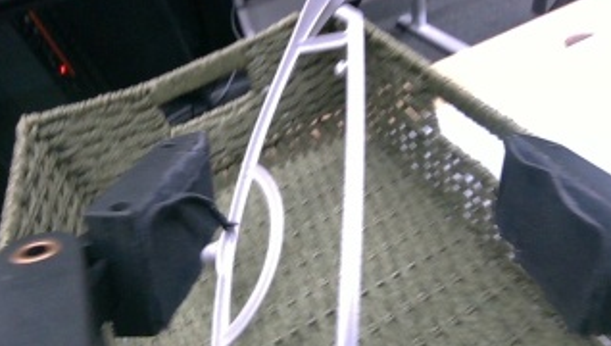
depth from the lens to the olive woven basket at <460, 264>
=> 27.3 centimeters
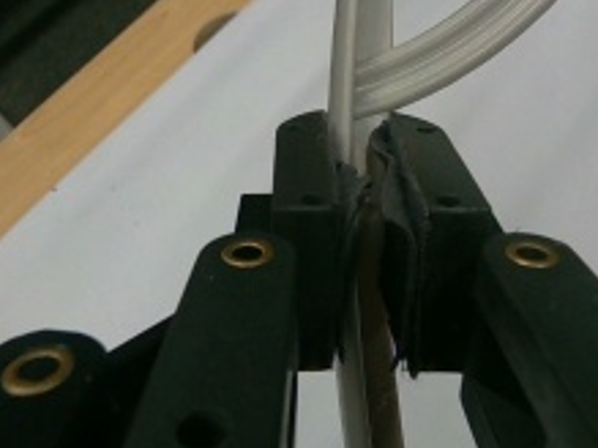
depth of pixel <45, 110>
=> 42.3 centimeters
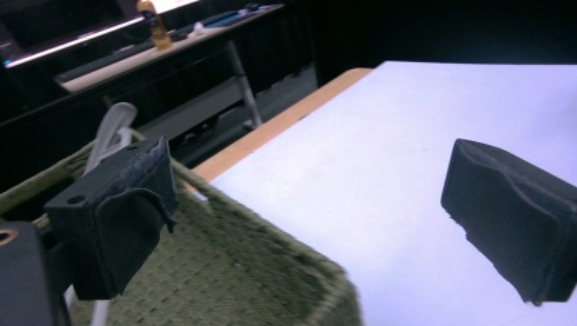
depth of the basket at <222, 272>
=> 29.7 centimeters
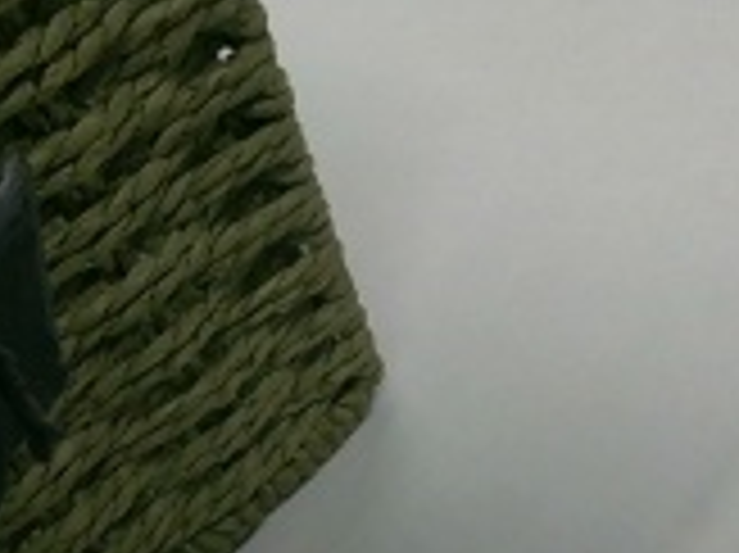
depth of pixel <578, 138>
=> 21.9 centimeters
